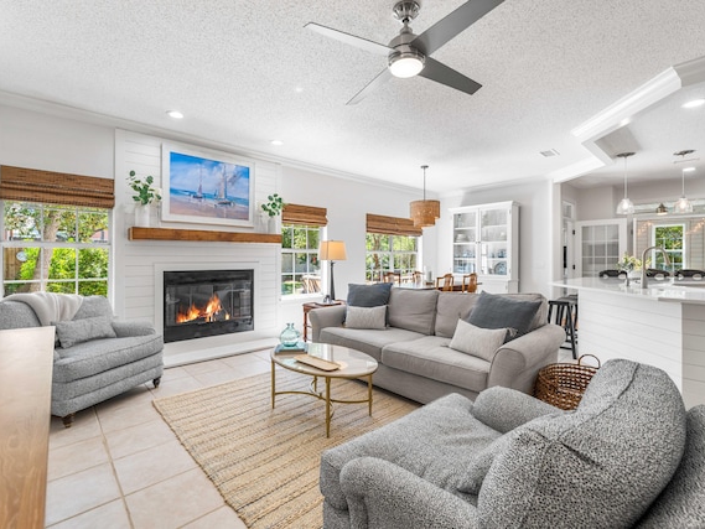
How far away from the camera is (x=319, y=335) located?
386 cm

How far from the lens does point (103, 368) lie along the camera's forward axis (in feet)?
8.98

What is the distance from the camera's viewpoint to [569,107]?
3409 mm

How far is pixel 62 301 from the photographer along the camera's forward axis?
10.0 feet

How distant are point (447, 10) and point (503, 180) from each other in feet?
16.1

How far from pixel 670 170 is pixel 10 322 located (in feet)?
27.6

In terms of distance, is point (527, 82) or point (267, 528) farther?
point (527, 82)

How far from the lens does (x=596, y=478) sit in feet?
2.16

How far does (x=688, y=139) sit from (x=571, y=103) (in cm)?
218

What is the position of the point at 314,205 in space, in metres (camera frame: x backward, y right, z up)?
(-5.61, -0.59, 0.92)

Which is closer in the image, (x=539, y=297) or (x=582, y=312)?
(x=539, y=297)

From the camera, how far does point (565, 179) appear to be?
19.1ft

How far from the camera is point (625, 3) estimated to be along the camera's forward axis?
204 cm

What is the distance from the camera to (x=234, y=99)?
3.30 meters

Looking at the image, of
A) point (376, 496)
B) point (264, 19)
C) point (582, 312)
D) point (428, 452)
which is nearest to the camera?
point (376, 496)

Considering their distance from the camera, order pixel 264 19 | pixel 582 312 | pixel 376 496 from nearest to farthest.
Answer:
pixel 376 496, pixel 264 19, pixel 582 312

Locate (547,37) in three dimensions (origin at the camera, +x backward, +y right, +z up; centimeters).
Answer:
(-236, 126, 147)

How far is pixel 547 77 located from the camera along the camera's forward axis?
2861mm

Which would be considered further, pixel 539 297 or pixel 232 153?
pixel 232 153

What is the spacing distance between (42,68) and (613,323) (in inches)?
213

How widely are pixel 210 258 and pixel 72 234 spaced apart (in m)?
1.38

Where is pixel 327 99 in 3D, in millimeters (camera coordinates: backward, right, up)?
(-3281, -224, 1488)

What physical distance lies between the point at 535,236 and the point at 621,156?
1.77 meters
